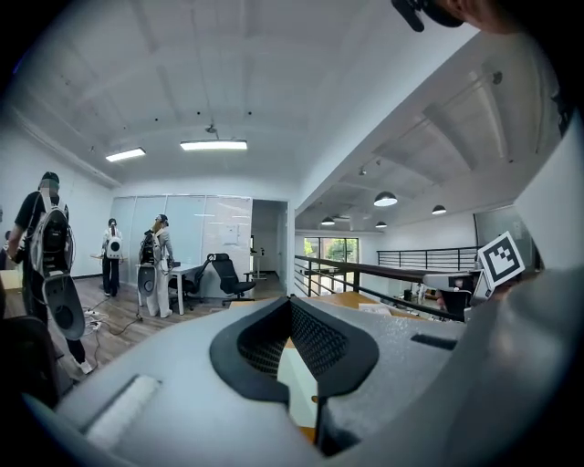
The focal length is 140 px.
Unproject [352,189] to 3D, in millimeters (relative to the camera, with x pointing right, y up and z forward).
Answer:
(2424, 1577, 4861)

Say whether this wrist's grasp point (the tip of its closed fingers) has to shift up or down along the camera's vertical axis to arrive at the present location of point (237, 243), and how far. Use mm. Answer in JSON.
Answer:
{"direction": "down", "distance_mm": 237}

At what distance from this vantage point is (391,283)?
703.6cm

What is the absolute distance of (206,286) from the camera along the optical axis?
2651 millimetres

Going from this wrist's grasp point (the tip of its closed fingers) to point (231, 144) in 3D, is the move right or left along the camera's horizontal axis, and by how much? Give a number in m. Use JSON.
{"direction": "left", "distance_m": 0.964}

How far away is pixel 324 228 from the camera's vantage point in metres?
6.426

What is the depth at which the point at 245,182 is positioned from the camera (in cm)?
318.6

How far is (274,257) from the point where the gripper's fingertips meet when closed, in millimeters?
6063

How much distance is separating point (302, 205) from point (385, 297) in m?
2.482

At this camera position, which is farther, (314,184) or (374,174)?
(374,174)

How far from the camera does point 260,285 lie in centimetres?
402.6

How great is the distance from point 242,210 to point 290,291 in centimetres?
224.4

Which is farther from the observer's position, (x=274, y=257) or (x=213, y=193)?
(x=274, y=257)

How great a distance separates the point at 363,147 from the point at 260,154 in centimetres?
285.8

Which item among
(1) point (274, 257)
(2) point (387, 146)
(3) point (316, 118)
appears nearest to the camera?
(3) point (316, 118)

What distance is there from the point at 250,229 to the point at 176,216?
181.9 cm

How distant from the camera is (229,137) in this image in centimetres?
262.7

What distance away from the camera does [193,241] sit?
8.930 ft

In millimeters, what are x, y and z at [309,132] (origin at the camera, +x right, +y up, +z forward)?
(426, 2045, 2495)

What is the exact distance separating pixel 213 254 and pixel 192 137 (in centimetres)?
268.7

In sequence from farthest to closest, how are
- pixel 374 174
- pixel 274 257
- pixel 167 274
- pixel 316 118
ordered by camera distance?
1. pixel 274 257
2. pixel 374 174
3. pixel 316 118
4. pixel 167 274

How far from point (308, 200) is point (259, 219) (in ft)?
12.069

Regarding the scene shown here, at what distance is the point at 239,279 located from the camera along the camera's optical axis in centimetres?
289.9

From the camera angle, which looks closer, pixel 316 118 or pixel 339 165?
pixel 339 165

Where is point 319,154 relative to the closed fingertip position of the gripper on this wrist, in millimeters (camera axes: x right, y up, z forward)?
(502, 1327, 1991)

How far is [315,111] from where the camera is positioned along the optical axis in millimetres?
2077

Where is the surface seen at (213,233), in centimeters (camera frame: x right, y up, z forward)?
(-170.4, -8.4, 286.8)
